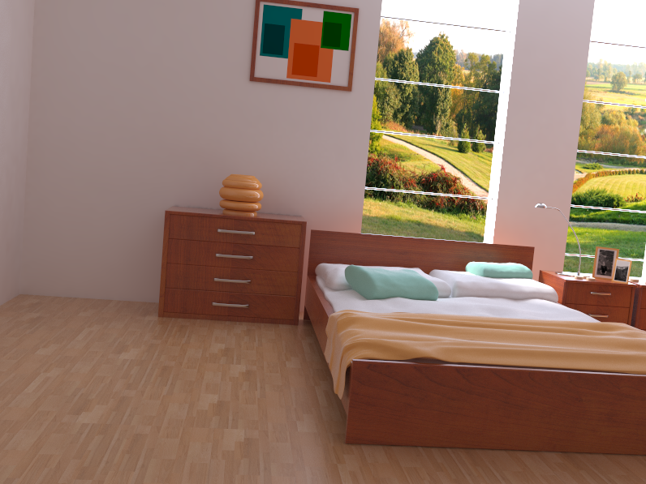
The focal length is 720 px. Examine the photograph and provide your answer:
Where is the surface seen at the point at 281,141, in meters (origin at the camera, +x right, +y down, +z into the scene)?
(-0.26, -0.64, 4.55)

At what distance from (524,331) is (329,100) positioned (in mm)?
2196

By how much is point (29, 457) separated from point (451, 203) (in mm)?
5196

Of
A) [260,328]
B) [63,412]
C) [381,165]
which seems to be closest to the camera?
[63,412]

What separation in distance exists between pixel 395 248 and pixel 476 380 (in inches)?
78.2

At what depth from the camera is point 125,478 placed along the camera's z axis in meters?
2.09

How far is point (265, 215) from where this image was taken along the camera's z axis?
4.44 m

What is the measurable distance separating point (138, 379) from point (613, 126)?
5265 millimetres

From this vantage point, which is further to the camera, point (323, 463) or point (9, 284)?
point (9, 284)

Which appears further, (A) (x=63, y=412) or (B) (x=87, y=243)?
(B) (x=87, y=243)

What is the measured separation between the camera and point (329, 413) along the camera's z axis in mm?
2793

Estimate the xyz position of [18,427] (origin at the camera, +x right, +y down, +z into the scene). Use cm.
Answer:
(-101, 61, 241)

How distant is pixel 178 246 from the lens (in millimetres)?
4160

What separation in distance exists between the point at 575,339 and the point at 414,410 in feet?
2.79

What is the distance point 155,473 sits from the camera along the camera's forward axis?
7.03 ft

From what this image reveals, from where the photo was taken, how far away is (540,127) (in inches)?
186

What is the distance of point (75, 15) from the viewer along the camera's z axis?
435 centimetres

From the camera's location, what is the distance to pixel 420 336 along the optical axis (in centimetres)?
277

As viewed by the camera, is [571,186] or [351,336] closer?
[351,336]

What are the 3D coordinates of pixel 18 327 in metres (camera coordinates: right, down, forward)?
(-1.55, 0.43, 3.70)

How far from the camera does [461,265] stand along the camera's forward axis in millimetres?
4501

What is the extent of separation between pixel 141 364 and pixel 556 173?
2988mm

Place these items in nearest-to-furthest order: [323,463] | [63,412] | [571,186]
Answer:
[323,463], [63,412], [571,186]
